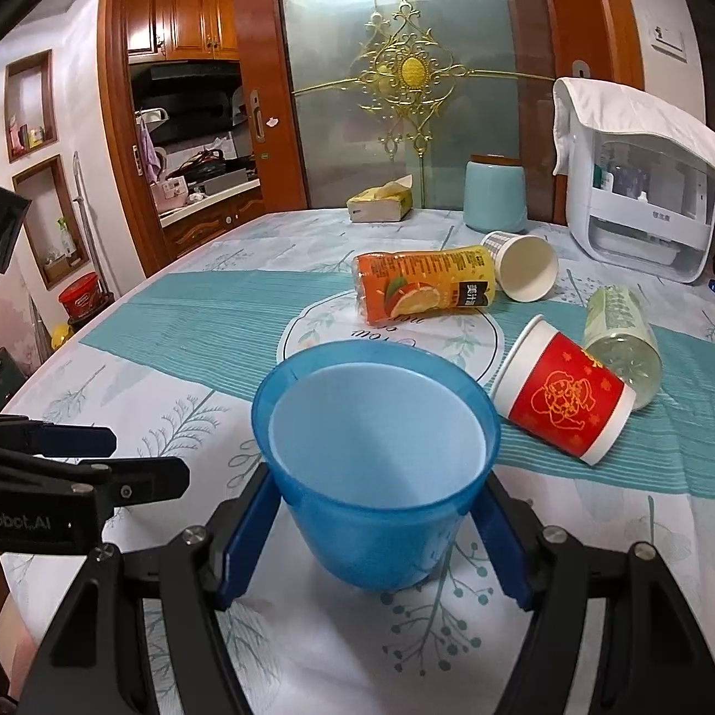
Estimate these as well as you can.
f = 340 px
Prompt: Relative to the white appliance at (626, 221), is the camera's pointing error a leftward one? Answer in JSON.
Response: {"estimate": "yes"}

Prompt: If motion from the orange juice bottle at (410, 281)'s position to the red paper cup at (550, 388)'s position continued one more equal step, would it end up to the right or left of the red paper cup at (550, 388)? Answer in JSON.
Response: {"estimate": "right"}

Prompt: If you swept your eyes up from the bottom edge of the picture, which of the white appliance at (626, 221) or the red paper cup at (550, 388) would you come to first? Answer in JSON.
Response: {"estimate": "the red paper cup"}

Prompt: For someone looking through this camera's viewfinder, is the red paper cup at (550, 388) on their right or left? Answer in JSON.
Response: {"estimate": "right"}

Prompt: If the orange juice bottle at (410, 281) were pushed straight toward the white appliance at (626, 221), which way would it move from the camera's view, left or right? Answer in JSON.
Response: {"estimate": "right"}

